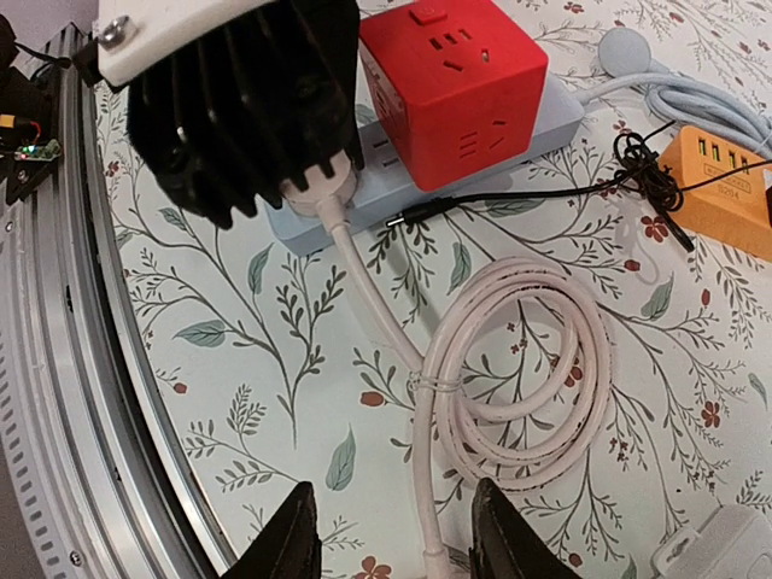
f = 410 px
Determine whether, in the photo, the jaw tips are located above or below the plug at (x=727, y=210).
below
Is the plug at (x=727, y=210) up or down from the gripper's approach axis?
up
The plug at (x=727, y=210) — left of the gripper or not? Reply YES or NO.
NO
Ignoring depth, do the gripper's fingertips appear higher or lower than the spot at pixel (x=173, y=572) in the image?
higher
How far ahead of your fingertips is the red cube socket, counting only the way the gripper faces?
86 mm
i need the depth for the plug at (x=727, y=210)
158 mm
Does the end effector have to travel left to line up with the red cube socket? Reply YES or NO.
NO
